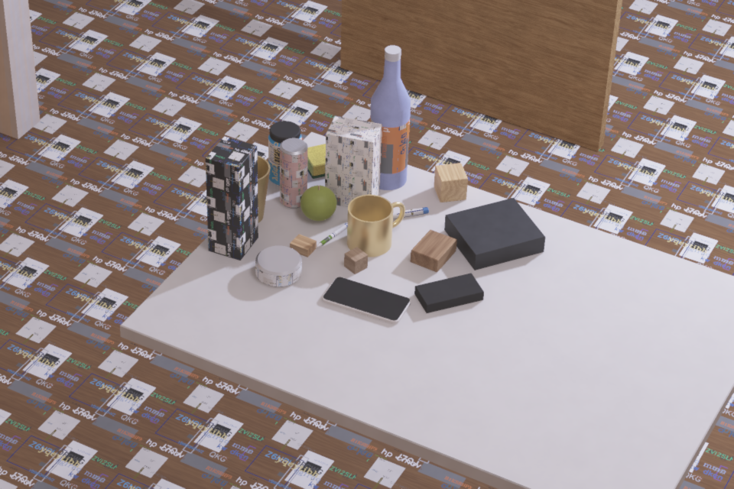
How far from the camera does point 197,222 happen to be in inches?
194.59

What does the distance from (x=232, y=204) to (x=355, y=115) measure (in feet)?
6.47

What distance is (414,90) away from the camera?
17.827 ft

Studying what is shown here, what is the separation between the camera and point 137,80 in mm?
5448

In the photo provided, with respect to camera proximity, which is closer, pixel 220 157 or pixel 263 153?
pixel 220 157

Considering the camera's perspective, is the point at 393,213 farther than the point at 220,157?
Yes

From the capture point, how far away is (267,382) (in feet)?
10.59

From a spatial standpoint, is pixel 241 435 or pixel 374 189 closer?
pixel 374 189

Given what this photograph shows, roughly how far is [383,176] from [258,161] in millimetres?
256

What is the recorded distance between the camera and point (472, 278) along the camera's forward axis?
3428mm

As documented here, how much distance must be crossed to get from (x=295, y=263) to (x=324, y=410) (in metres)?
0.34

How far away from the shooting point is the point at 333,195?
11.680ft

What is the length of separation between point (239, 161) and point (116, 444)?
1173 millimetres

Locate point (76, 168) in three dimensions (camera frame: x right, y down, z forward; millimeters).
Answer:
(-792, -207, 5112)

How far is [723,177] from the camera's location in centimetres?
516.2

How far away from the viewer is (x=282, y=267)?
341.6 cm

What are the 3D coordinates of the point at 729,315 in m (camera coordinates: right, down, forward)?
(0.657, 0.128, 3.400)

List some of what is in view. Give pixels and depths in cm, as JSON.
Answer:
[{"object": "pen", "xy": [332, 235], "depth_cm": 353.5}]
